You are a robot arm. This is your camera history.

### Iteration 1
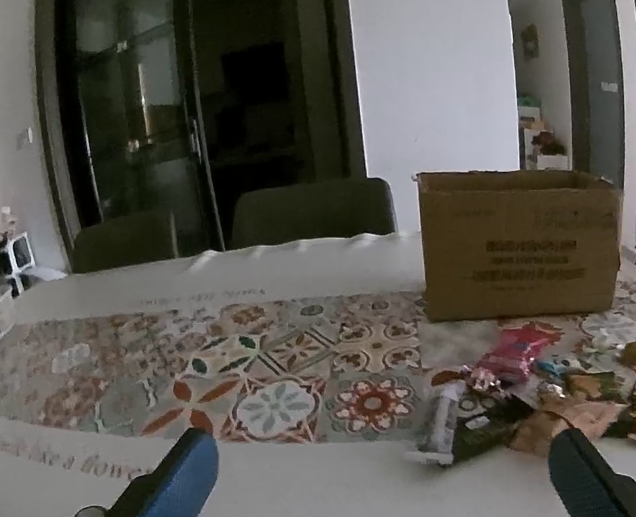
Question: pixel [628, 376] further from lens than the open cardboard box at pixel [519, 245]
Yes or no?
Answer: No.

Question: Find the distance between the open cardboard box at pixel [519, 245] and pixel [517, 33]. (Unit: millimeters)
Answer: 4645 millimeters.

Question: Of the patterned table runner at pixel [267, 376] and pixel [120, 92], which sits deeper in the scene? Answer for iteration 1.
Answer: Pixel [120, 92].


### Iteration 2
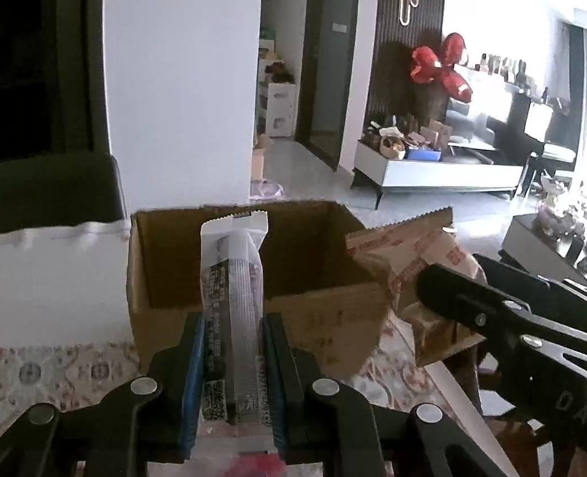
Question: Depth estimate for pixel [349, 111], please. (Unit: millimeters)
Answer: 2580 millimeters.

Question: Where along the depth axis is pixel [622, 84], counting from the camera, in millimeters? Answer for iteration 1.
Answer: 2030 millimeters.


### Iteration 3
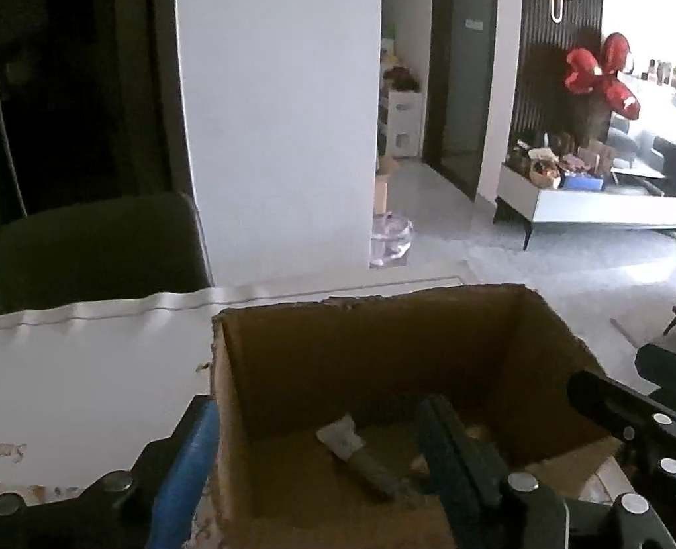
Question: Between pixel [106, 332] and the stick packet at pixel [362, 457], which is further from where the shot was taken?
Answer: Pixel [106, 332].

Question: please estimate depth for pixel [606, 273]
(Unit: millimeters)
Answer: 2016 millimeters.

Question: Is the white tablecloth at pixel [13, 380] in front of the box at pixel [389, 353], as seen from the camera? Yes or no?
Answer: No.

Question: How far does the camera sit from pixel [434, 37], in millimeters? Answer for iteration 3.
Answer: 2836 millimeters.

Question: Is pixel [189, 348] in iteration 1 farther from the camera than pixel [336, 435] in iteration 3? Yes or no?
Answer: Yes.

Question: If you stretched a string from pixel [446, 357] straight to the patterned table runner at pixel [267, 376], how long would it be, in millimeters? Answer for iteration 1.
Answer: 183 millimeters.

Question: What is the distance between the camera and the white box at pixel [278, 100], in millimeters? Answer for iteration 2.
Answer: 3357 millimeters.

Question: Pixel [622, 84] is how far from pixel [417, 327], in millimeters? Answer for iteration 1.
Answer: 2749 millimeters.

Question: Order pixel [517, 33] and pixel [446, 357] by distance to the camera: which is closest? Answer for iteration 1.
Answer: Pixel [446, 357].

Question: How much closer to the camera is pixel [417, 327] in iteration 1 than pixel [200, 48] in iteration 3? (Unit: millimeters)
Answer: 526 millimeters.

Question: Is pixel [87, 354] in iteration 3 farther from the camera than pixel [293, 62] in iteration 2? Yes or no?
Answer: No.

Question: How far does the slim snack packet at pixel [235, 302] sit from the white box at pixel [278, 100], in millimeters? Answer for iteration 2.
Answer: 3545 millimeters.

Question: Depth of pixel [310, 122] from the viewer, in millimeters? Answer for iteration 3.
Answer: 1190 millimeters.

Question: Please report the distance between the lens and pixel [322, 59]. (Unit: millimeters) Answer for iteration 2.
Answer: 2988 millimeters.

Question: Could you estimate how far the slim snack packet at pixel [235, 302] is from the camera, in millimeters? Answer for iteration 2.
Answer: 123 millimeters.

